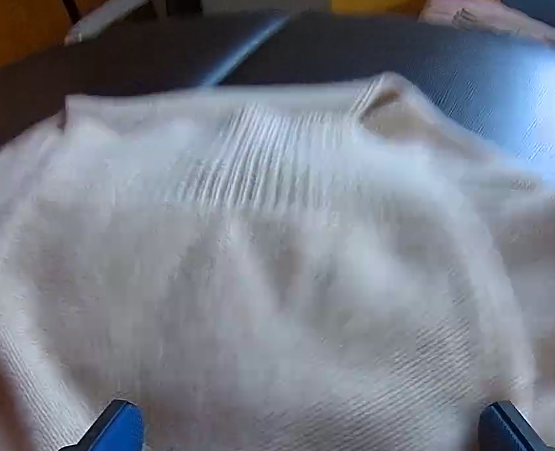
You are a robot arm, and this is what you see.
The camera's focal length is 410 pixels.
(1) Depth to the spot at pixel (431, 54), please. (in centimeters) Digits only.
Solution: 32.1
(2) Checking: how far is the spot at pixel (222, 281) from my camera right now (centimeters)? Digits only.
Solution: 13.5
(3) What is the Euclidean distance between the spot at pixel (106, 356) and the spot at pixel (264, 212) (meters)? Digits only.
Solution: 0.079
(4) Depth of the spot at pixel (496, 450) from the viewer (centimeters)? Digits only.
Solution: 8.4
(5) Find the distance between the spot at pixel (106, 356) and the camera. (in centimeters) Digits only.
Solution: 13.2
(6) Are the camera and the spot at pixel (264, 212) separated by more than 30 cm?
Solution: no
